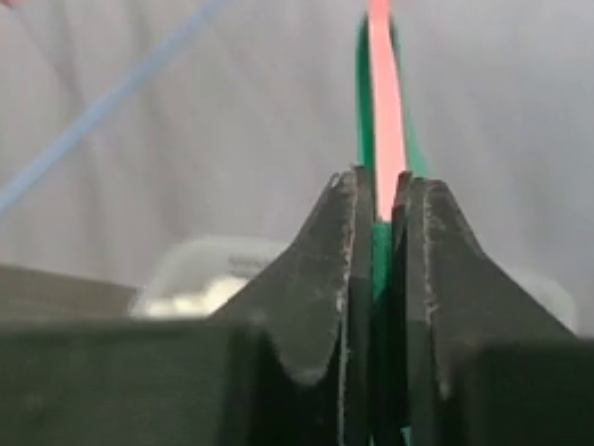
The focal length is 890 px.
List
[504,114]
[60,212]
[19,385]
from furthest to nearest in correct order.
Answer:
[60,212] > [504,114] > [19,385]

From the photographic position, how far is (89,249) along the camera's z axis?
0.89 m

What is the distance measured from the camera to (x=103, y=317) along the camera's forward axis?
892 millimetres

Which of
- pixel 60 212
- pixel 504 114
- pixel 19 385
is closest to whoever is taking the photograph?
pixel 19 385

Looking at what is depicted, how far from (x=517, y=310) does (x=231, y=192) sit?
70.0 centimetres

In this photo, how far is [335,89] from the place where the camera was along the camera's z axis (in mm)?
675

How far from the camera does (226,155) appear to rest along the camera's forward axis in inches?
29.79

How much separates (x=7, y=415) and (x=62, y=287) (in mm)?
918

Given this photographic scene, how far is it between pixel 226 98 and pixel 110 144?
13.2cm

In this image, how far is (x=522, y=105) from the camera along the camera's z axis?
0.63 metres

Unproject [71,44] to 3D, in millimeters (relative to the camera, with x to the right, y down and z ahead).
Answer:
(-179, -144, 730)

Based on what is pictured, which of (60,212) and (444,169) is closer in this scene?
(444,169)

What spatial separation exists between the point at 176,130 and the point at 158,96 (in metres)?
0.03

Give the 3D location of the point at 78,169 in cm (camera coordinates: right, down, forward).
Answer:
(-19.2, -5.0, 82.5)

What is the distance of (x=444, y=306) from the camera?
0.09 meters

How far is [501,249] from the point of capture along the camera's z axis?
728 millimetres

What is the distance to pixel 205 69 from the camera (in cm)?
70.2

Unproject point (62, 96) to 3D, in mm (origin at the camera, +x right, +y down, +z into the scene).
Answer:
(-195, -108, 771)

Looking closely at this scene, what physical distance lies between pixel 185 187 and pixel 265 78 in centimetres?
15.2

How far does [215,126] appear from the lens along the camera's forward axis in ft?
2.43

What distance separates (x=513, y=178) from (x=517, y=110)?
2.51 inches
